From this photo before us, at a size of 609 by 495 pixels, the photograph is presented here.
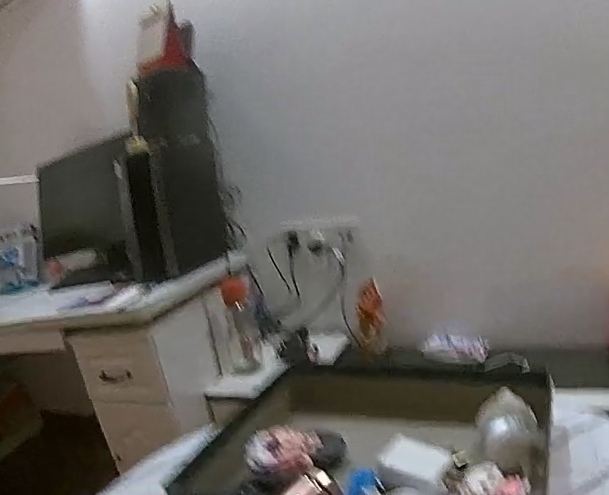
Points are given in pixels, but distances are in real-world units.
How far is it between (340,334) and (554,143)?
0.825m

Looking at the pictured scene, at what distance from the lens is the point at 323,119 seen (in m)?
1.425

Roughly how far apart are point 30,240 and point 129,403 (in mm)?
1149

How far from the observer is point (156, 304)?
3.792 feet

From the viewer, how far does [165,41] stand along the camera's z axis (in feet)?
4.274

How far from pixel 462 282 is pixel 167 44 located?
1.072m

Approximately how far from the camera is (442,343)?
4.497 ft

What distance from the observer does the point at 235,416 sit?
1.440 feet

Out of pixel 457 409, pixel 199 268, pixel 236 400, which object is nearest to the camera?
pixel 457 409

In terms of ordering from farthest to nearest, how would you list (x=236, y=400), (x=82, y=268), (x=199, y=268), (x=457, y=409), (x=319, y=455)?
(x=82, y=268) > (x=199, y=268) > (x=236, y=400) > (x=457, y=409) > (x=319, y=455)

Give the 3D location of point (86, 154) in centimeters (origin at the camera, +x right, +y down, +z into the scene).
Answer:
(-74.4, -34.1, 159.0)

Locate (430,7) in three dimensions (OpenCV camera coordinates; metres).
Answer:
(0.294, -0.669, 1.255)

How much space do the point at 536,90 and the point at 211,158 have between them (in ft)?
2.989

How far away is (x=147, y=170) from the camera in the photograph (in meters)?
1.285

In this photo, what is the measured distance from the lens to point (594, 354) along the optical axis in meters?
1.185

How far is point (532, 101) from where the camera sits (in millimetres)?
1201

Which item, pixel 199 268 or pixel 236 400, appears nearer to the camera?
pixel 236 400

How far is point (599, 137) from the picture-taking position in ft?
3.761

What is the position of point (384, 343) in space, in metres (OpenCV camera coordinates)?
(0.227, 0.273, 1.410)

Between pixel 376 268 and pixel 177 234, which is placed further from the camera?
pixel 376 268

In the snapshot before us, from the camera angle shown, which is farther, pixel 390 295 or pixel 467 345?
pixel 390 295

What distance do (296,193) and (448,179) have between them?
17.28 inches

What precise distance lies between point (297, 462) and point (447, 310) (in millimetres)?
1093
